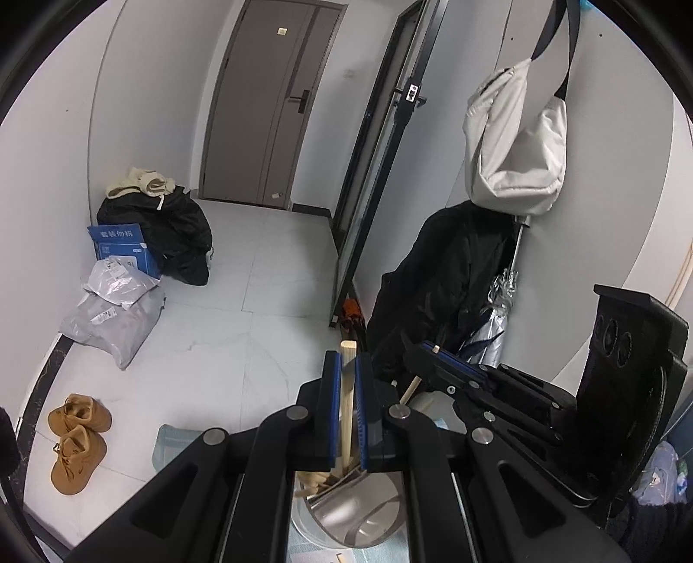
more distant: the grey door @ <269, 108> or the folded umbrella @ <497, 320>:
the grey door
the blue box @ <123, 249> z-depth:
817 millimetres
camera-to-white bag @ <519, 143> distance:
347 millimetres
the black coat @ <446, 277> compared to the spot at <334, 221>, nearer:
the black coat @ <446, 277>
